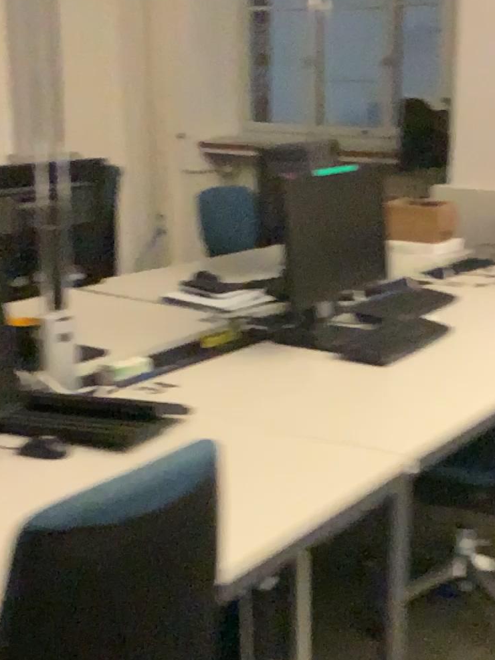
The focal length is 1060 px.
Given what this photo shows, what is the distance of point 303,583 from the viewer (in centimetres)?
245

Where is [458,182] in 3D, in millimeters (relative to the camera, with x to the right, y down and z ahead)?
(955, -670, 4777)

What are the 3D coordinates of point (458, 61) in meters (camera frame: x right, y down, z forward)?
(0.93, -1.19, 4.70)

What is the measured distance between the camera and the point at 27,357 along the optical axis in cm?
280

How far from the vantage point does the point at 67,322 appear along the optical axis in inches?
127

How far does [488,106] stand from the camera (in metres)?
4.70

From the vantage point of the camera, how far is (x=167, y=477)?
1342 mm

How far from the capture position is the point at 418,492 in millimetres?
3260

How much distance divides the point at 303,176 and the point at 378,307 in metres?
0.52

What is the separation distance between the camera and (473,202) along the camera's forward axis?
467cm

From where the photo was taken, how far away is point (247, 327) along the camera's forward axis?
3.12m

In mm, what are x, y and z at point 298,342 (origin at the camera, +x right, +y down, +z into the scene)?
(142, 35, 2962)

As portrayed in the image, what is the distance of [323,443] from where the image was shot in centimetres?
219
